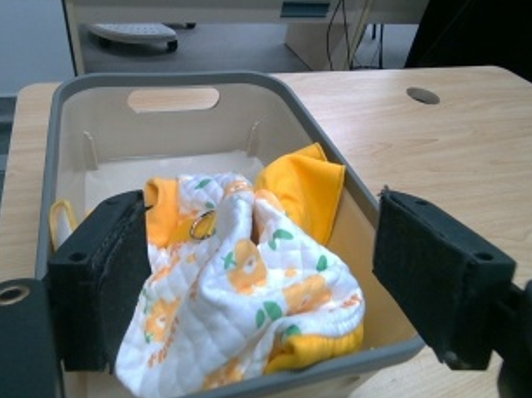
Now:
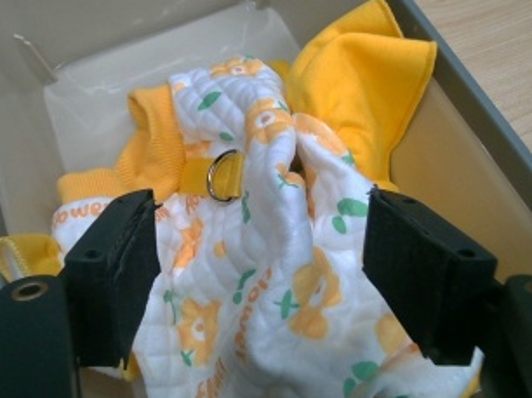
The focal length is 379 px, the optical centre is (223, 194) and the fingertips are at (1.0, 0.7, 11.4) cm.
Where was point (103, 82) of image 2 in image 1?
[130, 176]
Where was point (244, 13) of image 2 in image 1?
[237, 156]
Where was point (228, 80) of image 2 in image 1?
[218, 174]
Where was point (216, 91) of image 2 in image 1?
[209, 178]
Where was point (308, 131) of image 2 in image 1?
[262, 197]
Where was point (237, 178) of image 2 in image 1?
[212, 225]
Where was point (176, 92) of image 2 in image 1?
[181, 181]
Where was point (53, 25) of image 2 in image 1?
[110, 133]
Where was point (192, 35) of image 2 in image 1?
[199, 162]
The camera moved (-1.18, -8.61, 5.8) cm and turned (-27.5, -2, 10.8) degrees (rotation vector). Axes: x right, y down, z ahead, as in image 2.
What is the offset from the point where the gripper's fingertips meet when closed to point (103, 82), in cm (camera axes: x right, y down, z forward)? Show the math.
In image 1: (130, 176)
Lens distortion: small
Corrected for the turn = (130, 176) rotated by (27.5, 2, -10.8) degrees = (111, -4)
Parallax in y = -4 − 82 = -86 px
Pixels from centre = -4 − 194 = -198 px
Depth = (focal length × move down − pixels from centre × move ahead) / parallax = (379 × (-8.61) − (-198) × 5.8) / (-86) = (-3263.19 − (-1148.4)) / (-86) = -2114.79 / (-86) = 24.6 cm
Right of the camera = (x − centre x) × depth / focal length = (103 − 223) × 24.6 / 379 = -7.8 cm
Down from the camera = (y − centre y) × depth / focal length = (82 − 194) × 24.6 / 379 = -7.3 cm
From the fingertips = (right, down, depth) − fingertips = (-7.8, -7.3, 24.6) − (1.0, 0.7, 11.4) = (-8.8, -8.0, 13.2) cm
Would closing now pinch that exact spot? no
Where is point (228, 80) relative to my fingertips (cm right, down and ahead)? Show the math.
In image 1: (218, 174)
Lens distortion: small
Corrected for the turn = (218, 174) rotated by (27.5, 2, -10.8) degrees = (208, -28)
Parallax in y = -28 − 80 = -108 px
Pixels from centre = -28 − 194 = -222 px
Depth = (focal length × move down − pixels from centre × move ahead) / parallax = (379 × (-8.61) − (-222) × 5.8) / (-108) = (-3263.19 − (-1287.6)) / (-108) = -1975.59 / (-108) = 18.3 cm
Right of the camera = (x − centre x) × depth / focal length = (228 − 223) × 18.3 / 379 = 0.2 cm
Down from the camera = (y − centre y) × depth / focal length = (80 − 194) × 18.3 / 379 = -5.5 cm
From the fingertips = (right, down, depth) − fingertips = (0.2, -5.5, 18.3) − (1.0, 0.7, 11.4) = (-0.8, -6.2, 6.9) cm
Would closing now pinch that exact spot? no
